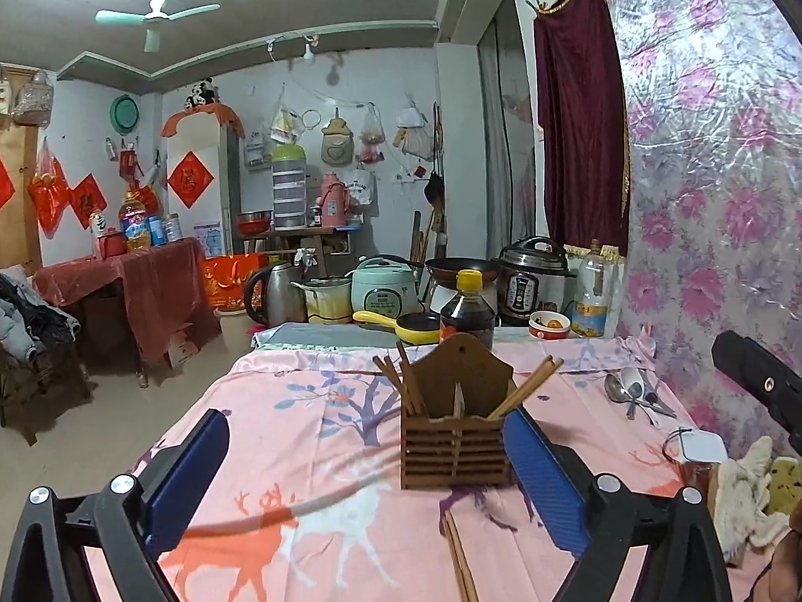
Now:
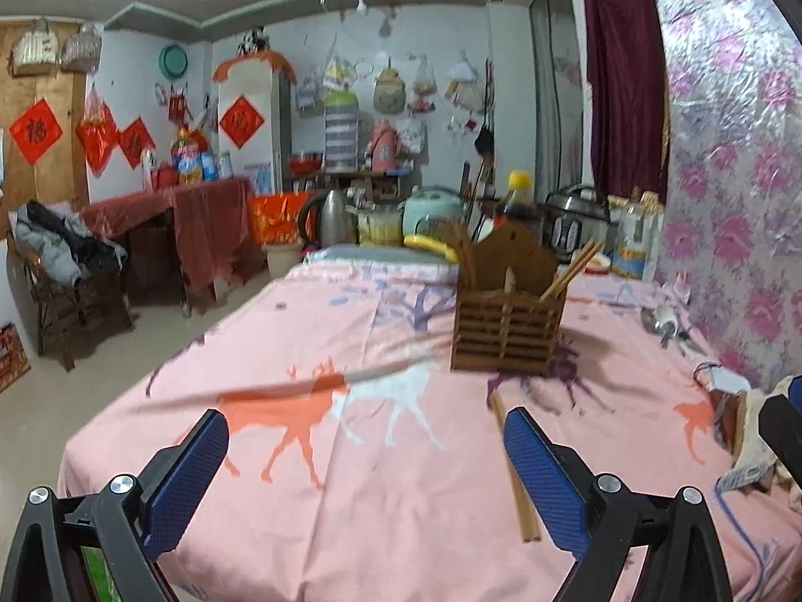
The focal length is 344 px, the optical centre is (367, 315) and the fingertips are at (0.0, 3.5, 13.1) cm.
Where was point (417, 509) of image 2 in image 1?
out of view
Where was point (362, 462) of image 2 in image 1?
out of view
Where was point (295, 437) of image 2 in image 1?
[248, 578]
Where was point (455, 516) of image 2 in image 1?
out of view
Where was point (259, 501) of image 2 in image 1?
out of view
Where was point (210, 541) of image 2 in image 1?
out of view
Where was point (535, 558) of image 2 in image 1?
out of view
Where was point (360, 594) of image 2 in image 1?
out of view
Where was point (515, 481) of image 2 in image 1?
out of view
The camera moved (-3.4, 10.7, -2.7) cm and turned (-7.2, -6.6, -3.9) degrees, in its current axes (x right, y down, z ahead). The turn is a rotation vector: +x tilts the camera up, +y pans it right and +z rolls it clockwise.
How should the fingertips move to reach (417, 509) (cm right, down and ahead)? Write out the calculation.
Match in image 1: out of view, so can't triangulate
Estimated depth ≈ 26.0 cm
Right of the camera ≈ 4.3 cm
Down from the camera ≈ 16.6 cm
Offset = (right, down, depth) − fingertips = (4.3, 16.6, 26.0) − (0.0, 3.5, 13.1) = (4.3, 13.1, 12.9) cm
Between the fingers? no
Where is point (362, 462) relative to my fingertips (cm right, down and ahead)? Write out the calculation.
Match in image 1: out of view, so can't triangulate
Estimated depth ≈ 31.3 cm
Right of the camera ≈ -0.5 cm
Down from the camera ≈ 14.3 cm
Offset = (right, down, depth) − fingertips = (-0.5, 14.3, 31.3) − (0.0, 3.5, 13.1) = (-0.5, 10.8, 18.2) cm
Between the fingers? no
